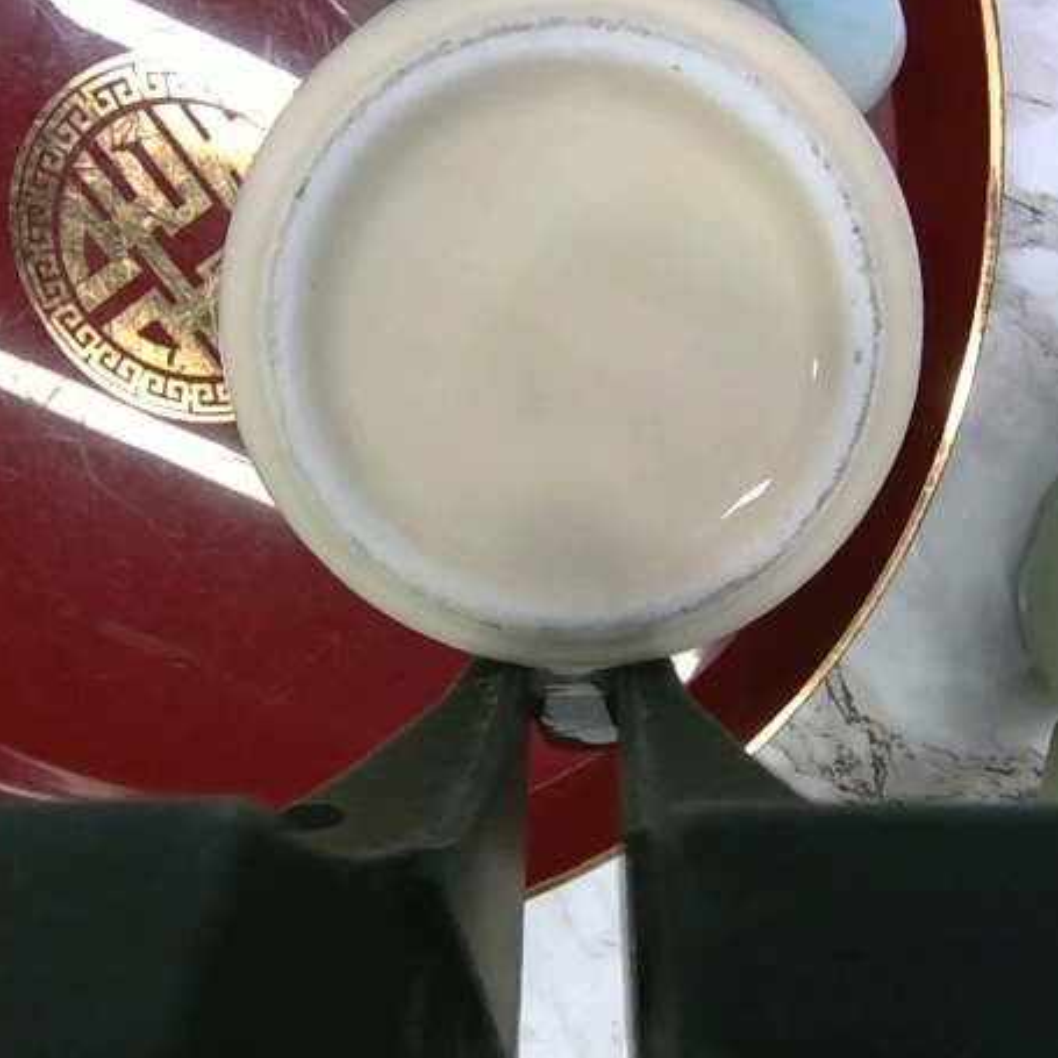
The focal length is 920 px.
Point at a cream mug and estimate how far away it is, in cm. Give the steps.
Location: (570, 310)
Endpoints: (219, 315), (919, 315)
Size in the image = 919 - 219 = 700 px
Physical size: about 8.1 cm
Distance from the camera = focal length * physical size / size in the image = 920 * 8.1 / 700 = 10.6 cm
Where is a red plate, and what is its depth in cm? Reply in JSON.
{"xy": [101, 617], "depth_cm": 20.2}
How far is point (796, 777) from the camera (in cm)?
22.2
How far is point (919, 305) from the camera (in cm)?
10.8
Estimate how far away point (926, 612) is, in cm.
21.0
